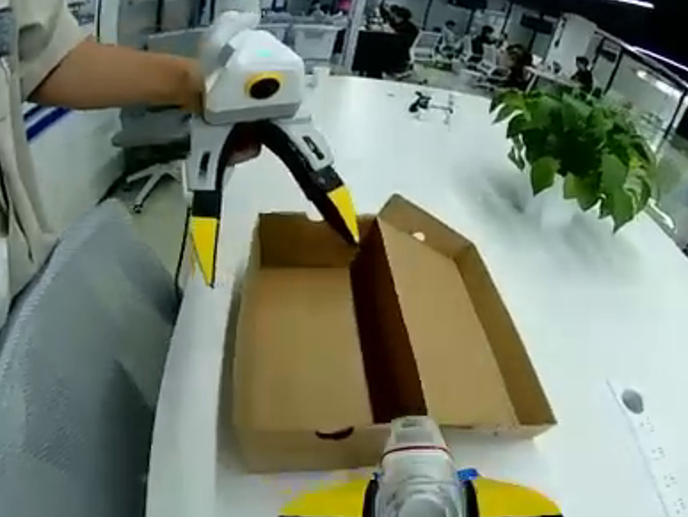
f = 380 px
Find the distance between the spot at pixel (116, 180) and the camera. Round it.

86 in from the camera.

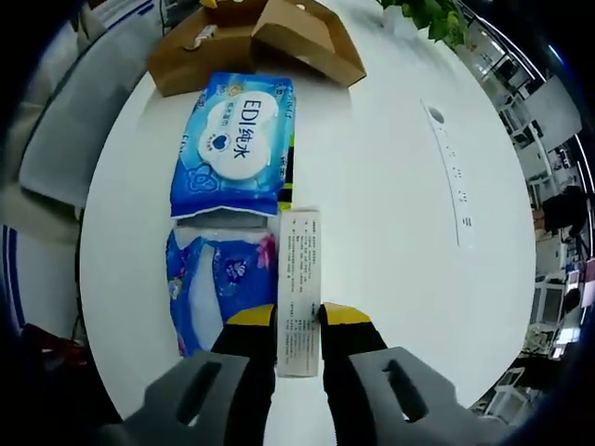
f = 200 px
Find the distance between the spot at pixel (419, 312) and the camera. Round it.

7 in from the camera.

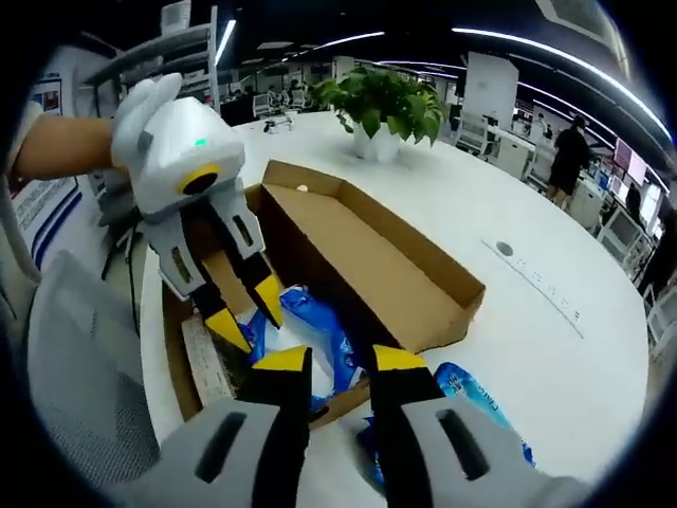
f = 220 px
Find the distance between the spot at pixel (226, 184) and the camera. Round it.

6 in from the camera.

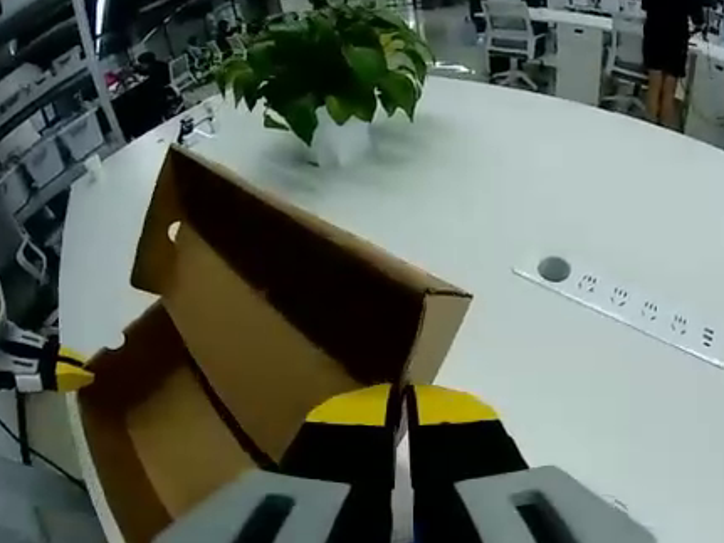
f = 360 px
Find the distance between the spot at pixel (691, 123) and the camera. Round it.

62 in from the camera.

